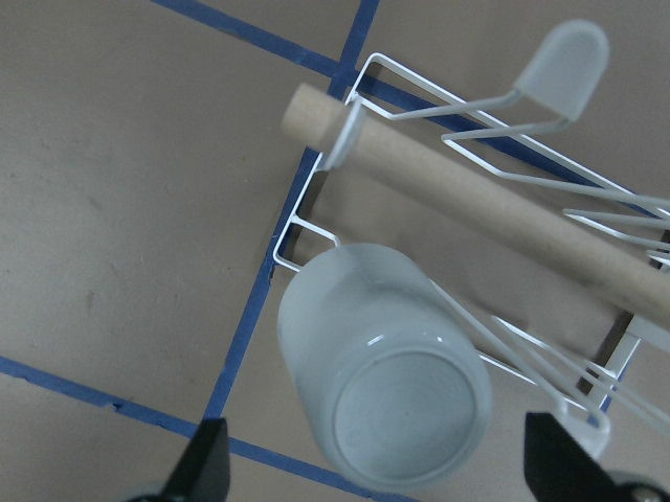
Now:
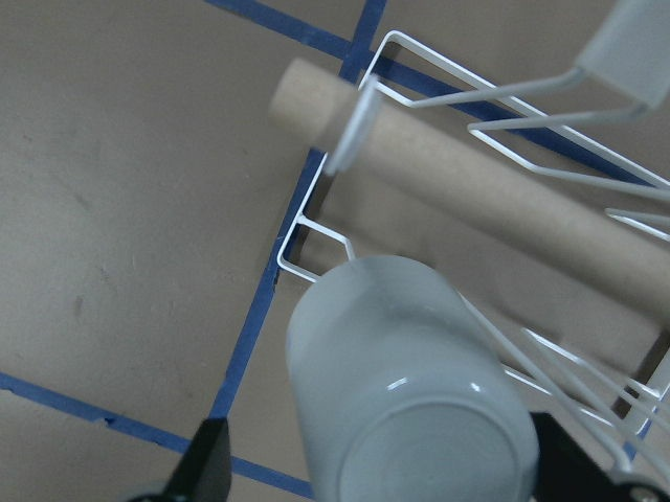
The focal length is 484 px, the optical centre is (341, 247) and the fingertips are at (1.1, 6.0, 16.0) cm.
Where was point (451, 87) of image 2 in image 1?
[428, 102]
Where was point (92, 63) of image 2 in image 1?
[106, 79]
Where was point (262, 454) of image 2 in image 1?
[260, 435]
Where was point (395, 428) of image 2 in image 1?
[377, 374]
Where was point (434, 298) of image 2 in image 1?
[407, 276]
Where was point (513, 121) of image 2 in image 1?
[480, 132]
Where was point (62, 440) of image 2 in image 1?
[72, 425]
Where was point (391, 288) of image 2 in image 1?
[370, 268]
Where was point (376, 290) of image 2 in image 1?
[358, 270]
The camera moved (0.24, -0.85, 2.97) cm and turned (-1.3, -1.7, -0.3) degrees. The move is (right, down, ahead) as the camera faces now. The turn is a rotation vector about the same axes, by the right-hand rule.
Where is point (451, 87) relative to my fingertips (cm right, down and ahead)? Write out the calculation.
Same point in image 1: (428, 102)
Lens distortion: small
With the camera's turn undone = (428, 102) rotated by (1.3, 1.7, 0.3) degrees = (444, 90)
Disparity in x = 444 − 451 = -7 px, too small to triangulate
Estimated depth ≈ 25.1 cm
Right of the camera = (x − centre x) × depth ÷ focal length = (451 − 341) × 25.1 ÷ 484 = 5.7 cm
Down from the camera = (y − centre y) × depth ÷ focal length = (87 − 247) × 25.1 ÷ 484 = -8.3 cm
Offset = (right, down, depth) − fingertips = (5.7, -8.3, 25.1) − (1.1, 6.0, 16.0) = (4.6, -14.3, 9.1) cm
Between the fingers? no
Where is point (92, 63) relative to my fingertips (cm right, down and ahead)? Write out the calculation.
Same point in image 1: (106, 79)
Lens distortion: small
With the camera's turn undone = (106, 79) rotated by (1.3, 1.7, 0.3) degrees = (123, 68)
Disparity in x = 123 − 92 = 31 px
Pixels from centre = 123 − 341 = -218 px
Depth = (focal length × move right − pixels from centre × move ahead) ÷ disparity = (484 × 0.24 − (-218) × 2.97) ÷ 31 = (116.16 − (-647.46)) ÷ 31 = 763.62 ÷ 31 = 24.6 cm
Right of the camera = (x − centre x) × depth ÷ focal length = (92 − 341) × 24.6 ÷ 484 = -12.7 cm
Down from the camera = (y − centre y) × depth ÷ focal length = (63 − 247) × 24.6 ÷ 484 = -9.4 cm
Offset = (right, down, depth) − fingertips = (-12.7, -9.4, 24.6) − (1.1, 6.0, 16.0) = (-13.8, -15.4, 8.6) cm
Between the fingers? no
